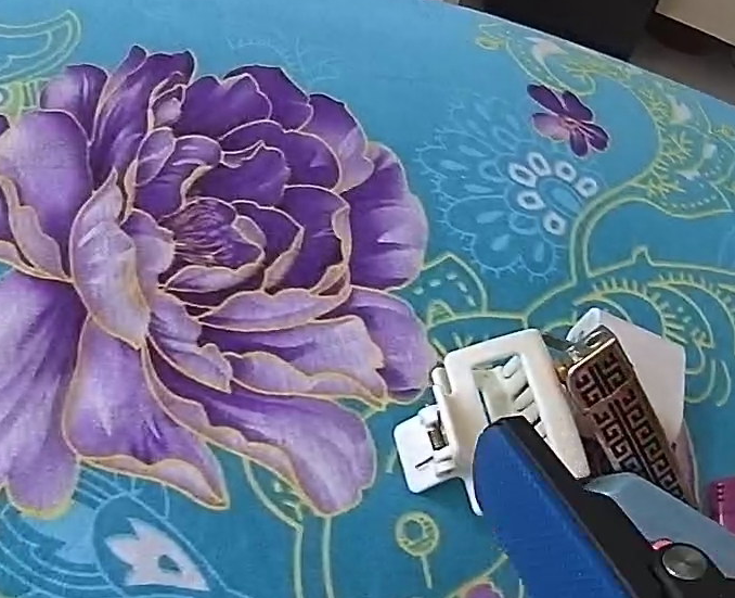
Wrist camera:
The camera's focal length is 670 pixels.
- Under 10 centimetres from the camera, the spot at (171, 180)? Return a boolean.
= false
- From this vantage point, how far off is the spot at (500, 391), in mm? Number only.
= 204
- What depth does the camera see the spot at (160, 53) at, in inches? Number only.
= 11.2
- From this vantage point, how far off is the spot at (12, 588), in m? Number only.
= 0.151
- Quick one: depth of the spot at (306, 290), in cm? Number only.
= 23.4
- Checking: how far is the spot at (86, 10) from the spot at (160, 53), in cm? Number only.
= 5.5
